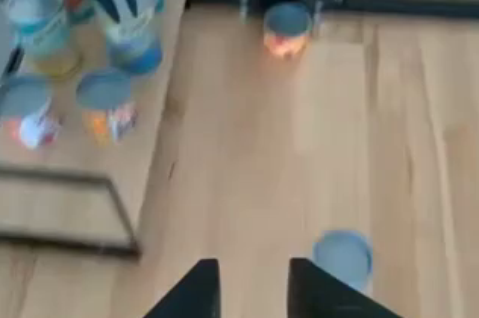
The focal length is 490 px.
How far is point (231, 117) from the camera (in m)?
0.645
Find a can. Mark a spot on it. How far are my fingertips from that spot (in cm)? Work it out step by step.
Where the fingertips would meet: pixel (250, 280), depth ≈ 10.9 cm
Can: pixel (103, 93), depth ≈ 55.0 cm
Ahead = object depth - fingertip depth = 55.0 - 10.9 = 44.1 cm
Right of the fingertips ≈ -12.1 cm
Down from the fingertips ≈ -13.5 cm
Distance = sqrt(ahead^2 + right^2 + down^2) = sqrt(44.1^2 + (-12.1)^2 + (-13.5)^2) = 47.7 cm
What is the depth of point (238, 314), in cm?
52.7
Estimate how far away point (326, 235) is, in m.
0.562
